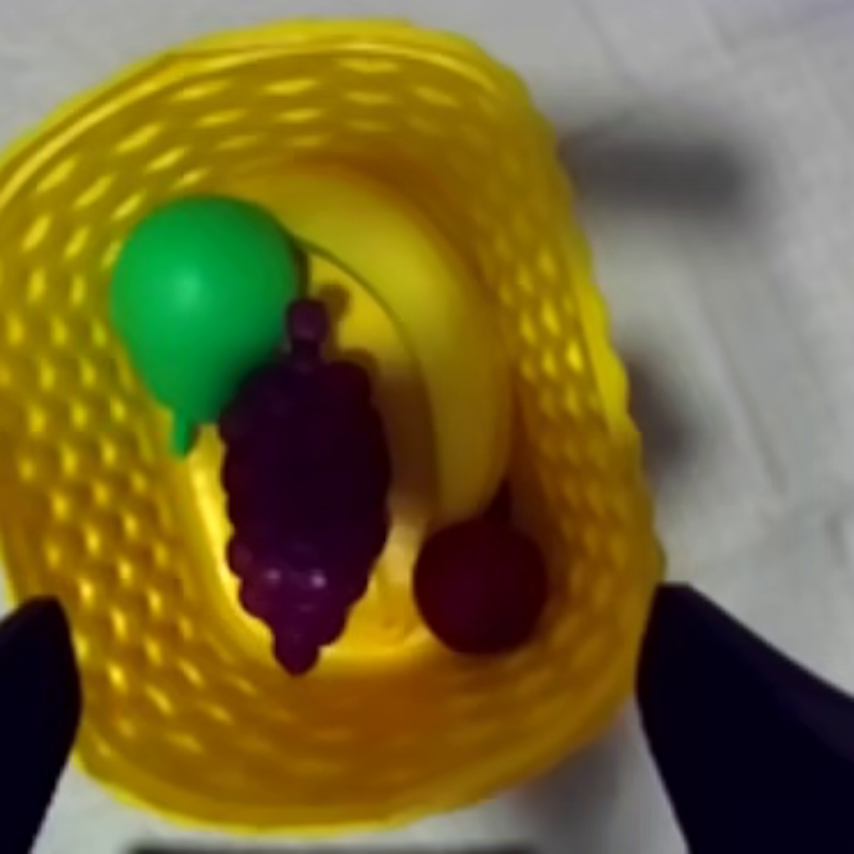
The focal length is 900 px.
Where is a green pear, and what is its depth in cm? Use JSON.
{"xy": [198, 285], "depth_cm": 26.8}
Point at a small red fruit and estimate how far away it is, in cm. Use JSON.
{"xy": [483, 584], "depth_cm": 28.3}
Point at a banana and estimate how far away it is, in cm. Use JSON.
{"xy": [446, 336], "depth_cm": 28.4}
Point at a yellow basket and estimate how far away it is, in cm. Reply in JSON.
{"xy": [33, 336], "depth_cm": 25.8}
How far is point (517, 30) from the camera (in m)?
0.306
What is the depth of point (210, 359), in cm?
27.3
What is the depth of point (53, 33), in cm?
32.8
